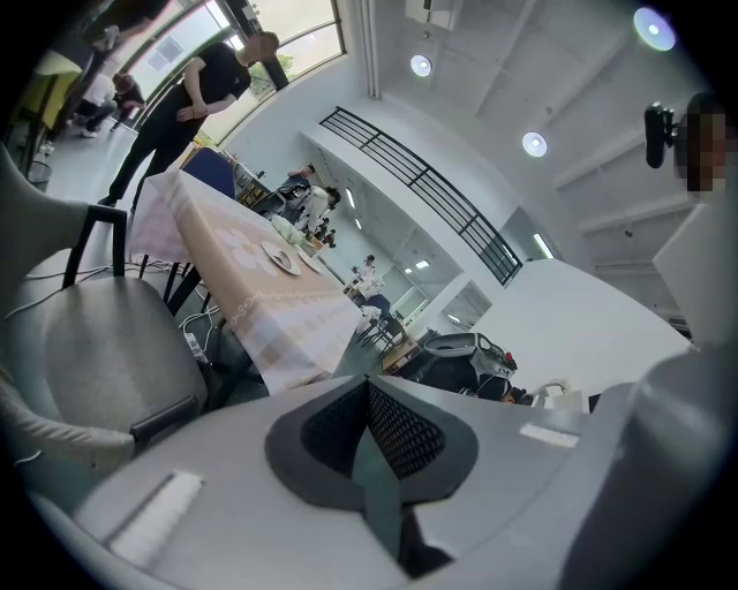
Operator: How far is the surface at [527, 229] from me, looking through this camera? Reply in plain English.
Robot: The depth is 10.8 feet.
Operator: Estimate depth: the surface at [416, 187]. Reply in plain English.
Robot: It's 11.2 feet away.
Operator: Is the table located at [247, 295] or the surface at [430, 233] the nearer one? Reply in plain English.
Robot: The table located at [247, 295] is nearer.
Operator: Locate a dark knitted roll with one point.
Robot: I don't see a dark knitted roll.
